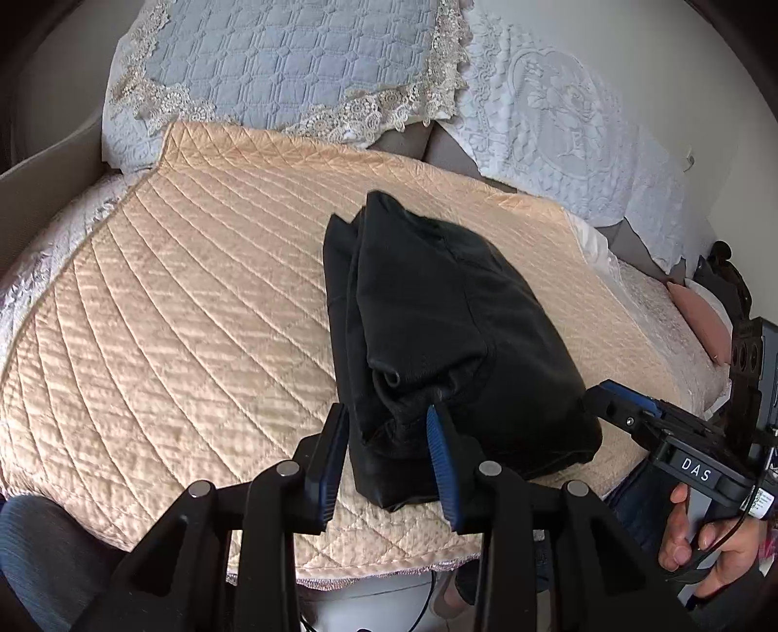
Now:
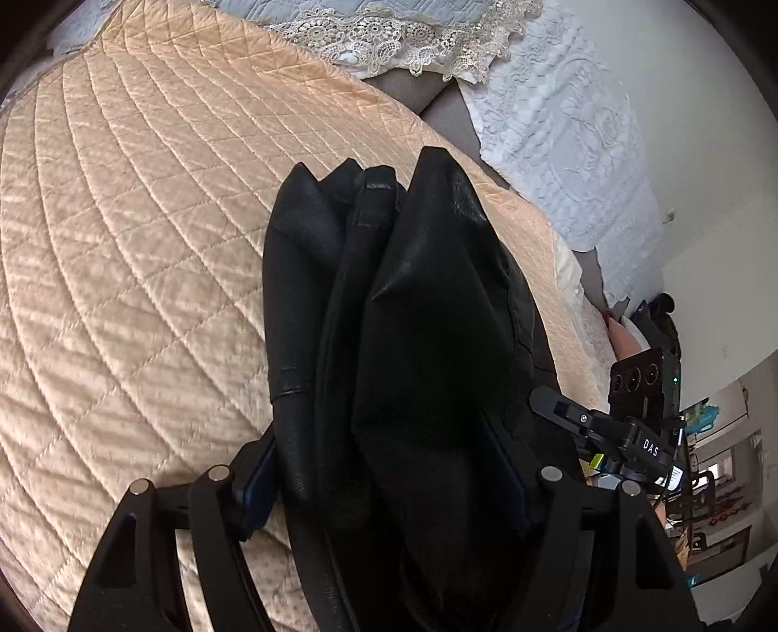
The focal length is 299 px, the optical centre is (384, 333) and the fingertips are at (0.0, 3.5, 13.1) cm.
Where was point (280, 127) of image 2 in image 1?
[318, 198]
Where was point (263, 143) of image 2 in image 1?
[310, 210]
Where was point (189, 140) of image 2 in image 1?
[267, 218]
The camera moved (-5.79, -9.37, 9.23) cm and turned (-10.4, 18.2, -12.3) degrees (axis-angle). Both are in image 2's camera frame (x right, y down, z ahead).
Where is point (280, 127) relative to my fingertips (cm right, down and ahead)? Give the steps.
Same point in image 1: (318, 198)
Lens distortion: too large to triangulate
Depth ≈ 20.6 cm
Right of the camera ≈ -9.2 cm
Down from the camera ≈ -18.2 cm
From the fingertips = (right, down, depth) - fingertips = (-9.2, -18.2, 20.6) - (0.0, 3.5, 13.1) = (-9.2, -21.7, 7.5) cm
Between the fingers? no
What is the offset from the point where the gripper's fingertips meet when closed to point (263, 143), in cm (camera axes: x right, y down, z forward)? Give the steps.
Same point in image 1: (310, 210)
Lens distortion: too large to triangulate
Depth ≈ 18.1 cm
Right of the camera ≈ -9.3 cm
Down from the camera ≈ -14.5 cm
From the fingertips = (right, down, depth) - fingertips = (-9.3, -14.5, 18.1) - (0.0, 3.5, 13.1) = (-9.3, -18.0, 5.0) cm
Between the fingers? no
